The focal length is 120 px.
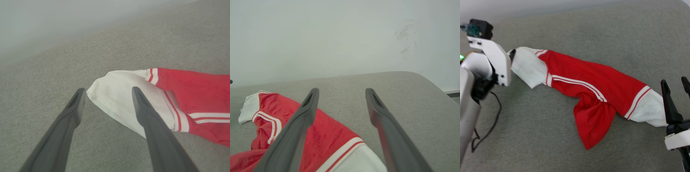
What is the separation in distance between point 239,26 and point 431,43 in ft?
3.078

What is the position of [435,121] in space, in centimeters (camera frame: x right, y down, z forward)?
(20.5, 8.2, 26.7)

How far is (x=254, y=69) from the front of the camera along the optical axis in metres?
0.622

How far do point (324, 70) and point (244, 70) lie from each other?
0.462m

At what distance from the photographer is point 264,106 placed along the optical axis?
296 mm

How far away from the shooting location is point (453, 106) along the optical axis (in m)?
0.307

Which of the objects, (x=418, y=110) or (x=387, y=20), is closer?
(x=418, y=110)

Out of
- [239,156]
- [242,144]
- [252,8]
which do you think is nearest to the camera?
[239,156]

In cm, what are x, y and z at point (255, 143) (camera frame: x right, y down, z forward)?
(-15.7, 10.3, 19.4)

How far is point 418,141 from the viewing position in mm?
231

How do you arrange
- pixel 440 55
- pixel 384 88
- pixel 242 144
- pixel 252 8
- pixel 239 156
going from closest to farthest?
pixel 239 156 < pixel 242 144 < pixel 384 88 < pixel 252 8 < pixel 440 55

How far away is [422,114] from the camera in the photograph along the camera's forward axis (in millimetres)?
287

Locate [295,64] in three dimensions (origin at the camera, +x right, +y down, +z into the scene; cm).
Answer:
(-27.0, -11.5, 61.8)

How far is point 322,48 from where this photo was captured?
22.84 inches

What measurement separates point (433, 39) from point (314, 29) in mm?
583

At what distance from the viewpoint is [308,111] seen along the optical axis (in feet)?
0.262

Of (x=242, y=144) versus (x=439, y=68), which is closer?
(x=242, y=144)

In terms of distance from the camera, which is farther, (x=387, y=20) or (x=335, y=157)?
(x=387, y=20)

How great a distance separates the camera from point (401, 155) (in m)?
0.058

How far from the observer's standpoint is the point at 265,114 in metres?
0.269

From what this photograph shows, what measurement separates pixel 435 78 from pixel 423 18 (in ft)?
1.198

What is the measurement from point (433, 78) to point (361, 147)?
2.375 feet

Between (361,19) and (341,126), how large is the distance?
484mm
